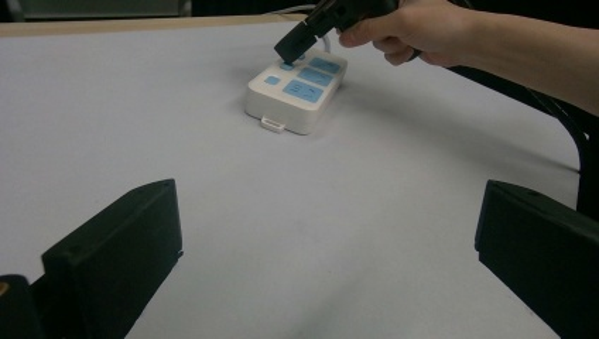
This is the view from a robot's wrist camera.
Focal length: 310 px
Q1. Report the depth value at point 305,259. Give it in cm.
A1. 19.2 cm

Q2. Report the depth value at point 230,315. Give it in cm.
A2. 15.7 cm

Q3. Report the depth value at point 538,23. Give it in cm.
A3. 26.9 cm

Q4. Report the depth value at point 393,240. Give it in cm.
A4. 22.0 cm

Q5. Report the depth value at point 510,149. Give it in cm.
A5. 37.5 cm

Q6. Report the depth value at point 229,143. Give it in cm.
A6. 26.0 cm

